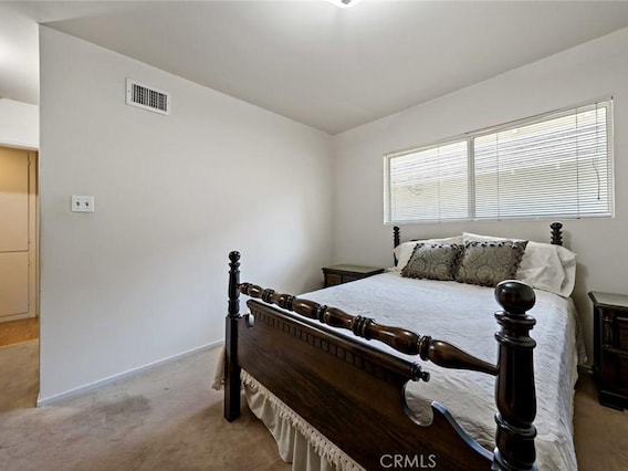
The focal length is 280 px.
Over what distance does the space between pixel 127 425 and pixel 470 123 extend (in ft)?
11.4

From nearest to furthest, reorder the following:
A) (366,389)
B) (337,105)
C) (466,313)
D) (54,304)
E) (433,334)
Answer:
(366,389), (433,334), (466,313), (54,304), (337,105)

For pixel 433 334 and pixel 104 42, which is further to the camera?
pixel 104 42

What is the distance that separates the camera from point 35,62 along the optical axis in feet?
7.10

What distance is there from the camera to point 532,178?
2369 millimetres

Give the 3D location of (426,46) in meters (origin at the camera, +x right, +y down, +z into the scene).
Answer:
(0.82, -1.38, 2.05)

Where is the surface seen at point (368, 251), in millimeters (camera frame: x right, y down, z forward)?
(681, 202, 3479)

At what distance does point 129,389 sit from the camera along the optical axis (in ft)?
6.35

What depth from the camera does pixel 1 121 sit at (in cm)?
263

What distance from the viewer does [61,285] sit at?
184 centimetres

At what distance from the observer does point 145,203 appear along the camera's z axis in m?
2.23

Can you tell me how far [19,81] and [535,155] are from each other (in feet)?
14.7

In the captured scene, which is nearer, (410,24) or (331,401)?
(331,401)

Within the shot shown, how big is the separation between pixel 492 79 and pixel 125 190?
3.23 m

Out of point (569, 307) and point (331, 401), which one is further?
point (569, 307)

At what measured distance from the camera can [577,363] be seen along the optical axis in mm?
1962

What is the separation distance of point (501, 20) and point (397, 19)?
2.21 feet

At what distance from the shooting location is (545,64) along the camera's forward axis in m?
2.23

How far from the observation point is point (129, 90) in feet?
7.03

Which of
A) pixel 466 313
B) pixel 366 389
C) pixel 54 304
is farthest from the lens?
pixel 54 304

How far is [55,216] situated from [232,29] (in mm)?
1717

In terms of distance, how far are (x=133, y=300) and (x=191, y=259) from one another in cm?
54

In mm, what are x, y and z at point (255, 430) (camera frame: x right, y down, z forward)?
(-316, 1063, 1509)
